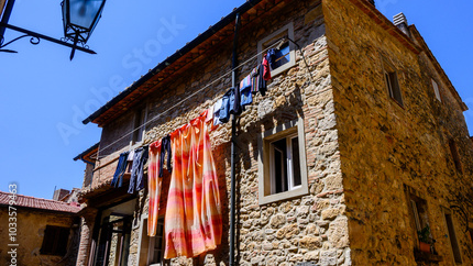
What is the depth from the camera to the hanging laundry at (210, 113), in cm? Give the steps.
Opposite edges: (211, 105), (209, 121)
Physical size parallel to the image plane ≈ 36.2 cm
Apparent size = √((211 − 209)² + (121 − 105)²) = 16 px
Focal length ≈ 350 px
Distance from the camera = focal length × physical size ÷ apparent size = 350 × 36.2 ÷ 16 = 791.9 cm
